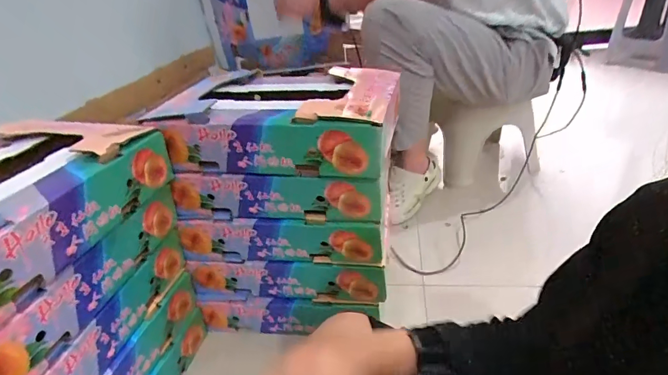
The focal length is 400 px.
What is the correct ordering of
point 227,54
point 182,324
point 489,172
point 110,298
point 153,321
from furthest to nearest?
point 227,54 > point 489,172 > point 182,324 > point 153,321 > point 110,298

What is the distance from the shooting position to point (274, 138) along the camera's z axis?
2.041 feet

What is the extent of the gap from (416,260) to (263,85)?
2.121ft

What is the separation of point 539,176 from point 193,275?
3.706 ft

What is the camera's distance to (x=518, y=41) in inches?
38.59

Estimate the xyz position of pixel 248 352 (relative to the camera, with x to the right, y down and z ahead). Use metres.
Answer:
(-0.175, 0.337, 0.818)

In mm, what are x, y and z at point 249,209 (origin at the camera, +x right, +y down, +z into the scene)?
(-150, 39, 712)

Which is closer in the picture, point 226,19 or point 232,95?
point 232,95

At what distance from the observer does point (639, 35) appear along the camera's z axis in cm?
211.4

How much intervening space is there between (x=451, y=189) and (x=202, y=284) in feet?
2.738

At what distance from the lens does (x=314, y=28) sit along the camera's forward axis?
1382mm

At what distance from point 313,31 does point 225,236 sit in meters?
0.936

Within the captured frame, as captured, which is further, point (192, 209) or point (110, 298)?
point (192, 209)

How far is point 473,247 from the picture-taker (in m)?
1.425

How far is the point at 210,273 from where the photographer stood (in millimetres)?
803

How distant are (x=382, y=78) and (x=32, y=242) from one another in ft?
2.076

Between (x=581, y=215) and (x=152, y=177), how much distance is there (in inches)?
64.27

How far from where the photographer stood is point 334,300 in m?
0.787

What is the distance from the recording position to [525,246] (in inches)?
59.48

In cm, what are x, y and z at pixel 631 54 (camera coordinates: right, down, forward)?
(154.7, -69.1, 209.0)

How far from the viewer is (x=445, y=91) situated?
3.706 feet

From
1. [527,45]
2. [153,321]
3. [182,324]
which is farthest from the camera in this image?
[527,45]
